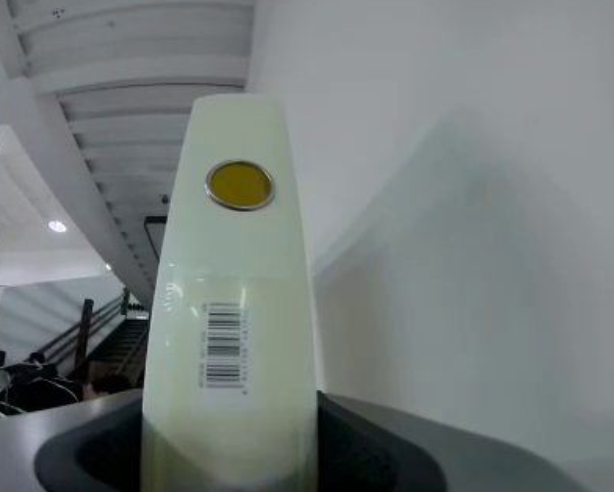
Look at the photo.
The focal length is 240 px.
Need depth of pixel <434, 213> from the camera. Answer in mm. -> Maybe 160 millimeters.
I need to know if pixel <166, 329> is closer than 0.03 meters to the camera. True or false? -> False
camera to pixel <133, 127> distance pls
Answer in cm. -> Roughly 120.0 centimeters.
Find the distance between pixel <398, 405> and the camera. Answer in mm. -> 163 millimeters.
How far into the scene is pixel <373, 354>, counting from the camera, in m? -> About 0.203 meters from the camera.
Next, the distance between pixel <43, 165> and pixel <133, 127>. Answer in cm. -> My estimate is 65.9 centimeters.
